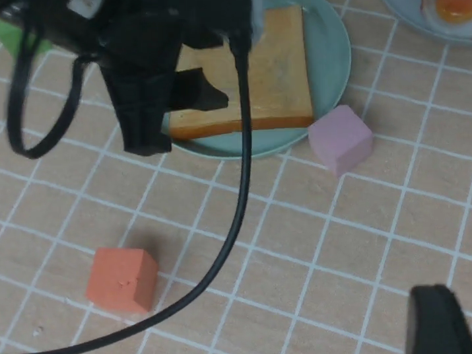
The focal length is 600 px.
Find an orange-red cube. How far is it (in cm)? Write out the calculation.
Position in the image: (121, 281)
Endpoints: (90, 276), (157, 283)
Size in the image = √((157 - 90)² + (283 - 276)²) = 67 px
Physical size ≈ 4.7 cm
Distance from the camera = focal length × physical size / size in the image = 600 × 4.7 / 67 = 42.1 cm
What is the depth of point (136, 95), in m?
0.331
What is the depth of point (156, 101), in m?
0.335
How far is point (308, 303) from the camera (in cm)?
42.9
